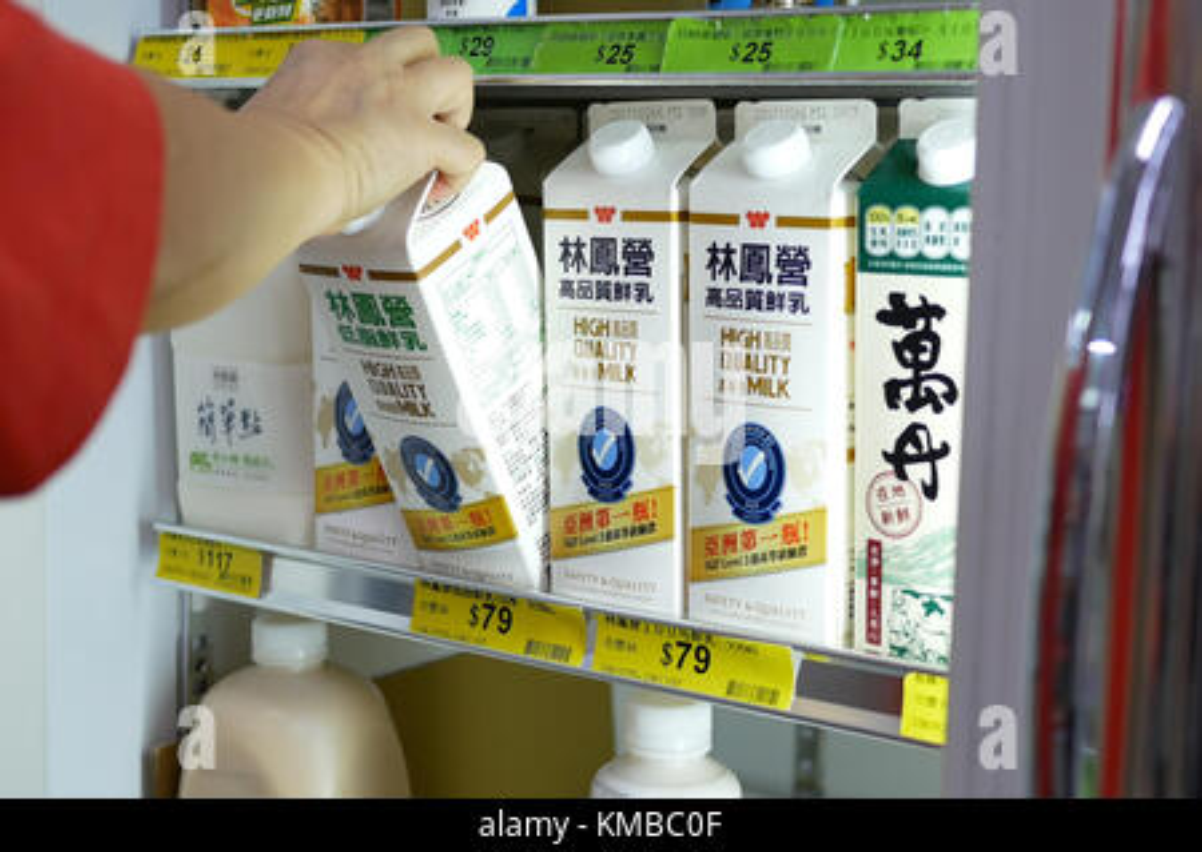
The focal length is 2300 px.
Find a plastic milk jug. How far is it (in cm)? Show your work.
Pixel: (292, 727)
Edge pixels: (193, 719), (396, 735)
Span in the image = sqrt((396 - 193)^2 + (735 - 719)^2) = 204 px
Physical span ≈ 10.7 cm
Depth = focal length * physical span / span in the image = 2300 * 10.7 / 204 = 120.6 cm
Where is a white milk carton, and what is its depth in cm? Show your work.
Pixel: (909, 380)
Edge pixels: (898, 658), (925, 102)
Span in the image = sqrt((925 - 898)^2 + (658 - 102)^2) = 557 px
Physical span ≈ 23.1 cm
Depth = focal length * physical span / span in the image = 2300 * 23.1 / 557 = 95.4 cm
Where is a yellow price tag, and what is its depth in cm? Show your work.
Pixel: (695, 661)
Edge pixels: (596, 642), (794, 682)
Span in the image = sqrt((794 - 596)^2 + (682 - 642)^2) = 202 px
Physical span ≈ 8.9 cm
Depth = focal length * physical span / span in the image = 2300 * 8.9 / 202 = 101.3 cm
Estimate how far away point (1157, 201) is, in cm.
57.8
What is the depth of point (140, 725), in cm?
126.1
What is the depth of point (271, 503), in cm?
116.9
